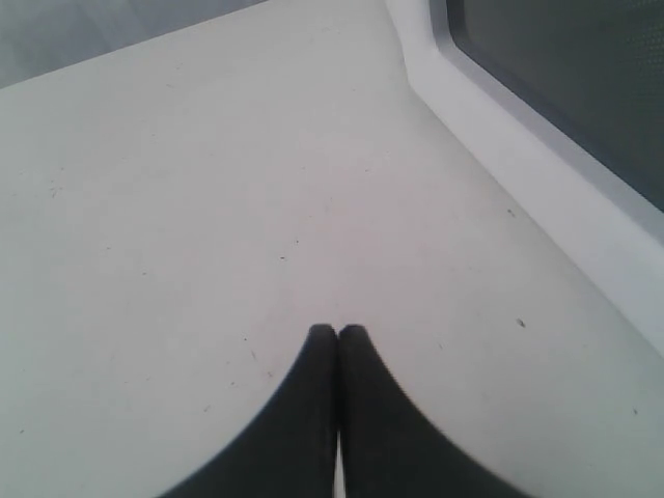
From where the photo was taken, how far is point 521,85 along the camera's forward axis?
27.8 centimetres

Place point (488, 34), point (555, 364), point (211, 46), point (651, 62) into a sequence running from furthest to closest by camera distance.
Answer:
point (211, 46), point (488, 34), point (555, 364), point (651, 62)

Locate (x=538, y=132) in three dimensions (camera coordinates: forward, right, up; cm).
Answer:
(26.4, 10.7, 4.8)

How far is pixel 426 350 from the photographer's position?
10.25 inches

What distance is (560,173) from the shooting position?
251 mm

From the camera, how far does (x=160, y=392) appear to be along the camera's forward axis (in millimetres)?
282

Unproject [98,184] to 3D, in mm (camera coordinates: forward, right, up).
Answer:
(456, -206, 37)

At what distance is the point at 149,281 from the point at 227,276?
58 millimetres

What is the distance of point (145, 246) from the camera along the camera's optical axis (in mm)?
381

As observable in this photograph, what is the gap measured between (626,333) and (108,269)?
327 mm

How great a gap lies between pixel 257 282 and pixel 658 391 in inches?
8.56

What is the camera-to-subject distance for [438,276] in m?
0.29

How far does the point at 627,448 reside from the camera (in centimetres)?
20.1

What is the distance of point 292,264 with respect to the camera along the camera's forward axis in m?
0.33

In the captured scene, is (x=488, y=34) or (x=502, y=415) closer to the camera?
(x=502, y=415)

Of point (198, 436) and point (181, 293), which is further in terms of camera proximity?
point (181, 293)

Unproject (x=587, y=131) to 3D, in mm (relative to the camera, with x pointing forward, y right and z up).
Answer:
(238, 119, 44)

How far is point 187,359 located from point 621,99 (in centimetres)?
25.4

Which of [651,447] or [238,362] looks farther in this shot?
[238,362]

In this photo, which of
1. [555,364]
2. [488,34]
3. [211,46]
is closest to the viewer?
[555,364]

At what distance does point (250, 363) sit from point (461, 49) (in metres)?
0.23

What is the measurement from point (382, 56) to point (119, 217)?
280 mm

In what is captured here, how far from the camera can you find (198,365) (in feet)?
0.95
